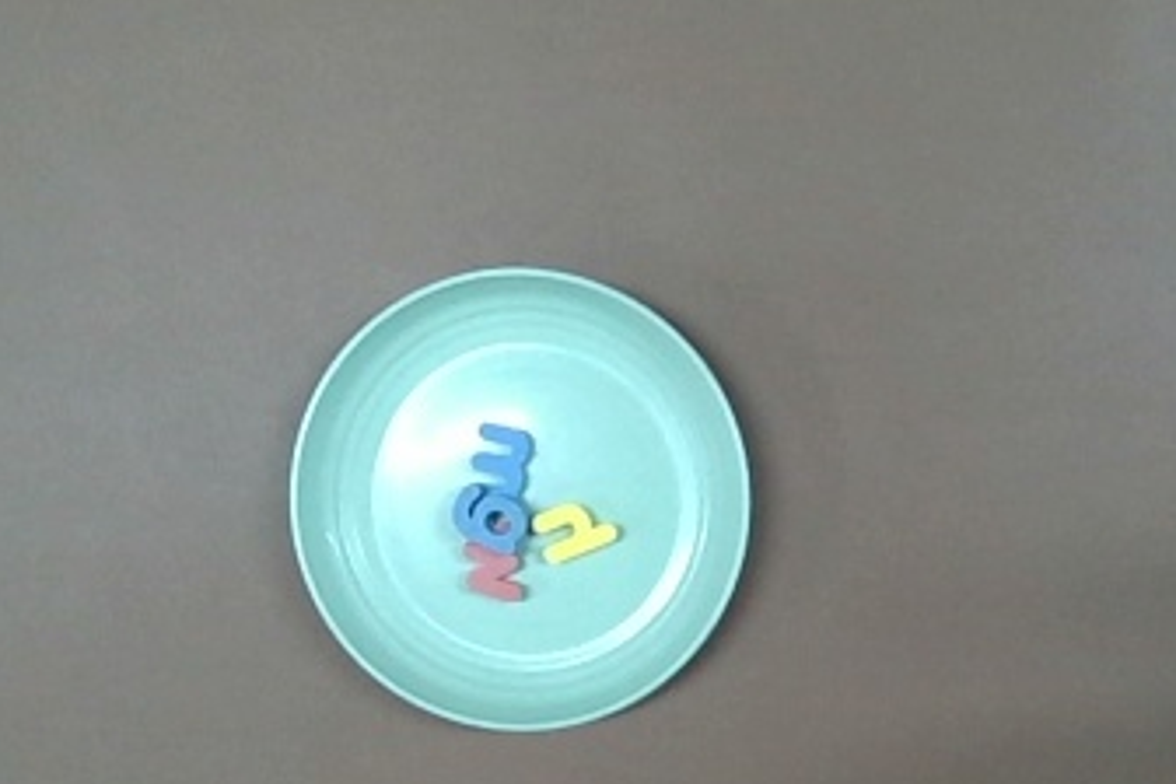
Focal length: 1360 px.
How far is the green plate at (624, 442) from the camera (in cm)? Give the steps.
Real size ≈ 19.8 cm
Edges: (519, 271), (519, 729)
Size in pixels = 729 - 271 = 458 px
Distance from the camera = focal length * real size / size in pixels = 1360 * 19.8 / 458 = 58.8 cm
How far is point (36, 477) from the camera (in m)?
0.614
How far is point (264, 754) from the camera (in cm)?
62.5
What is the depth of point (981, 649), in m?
0.610
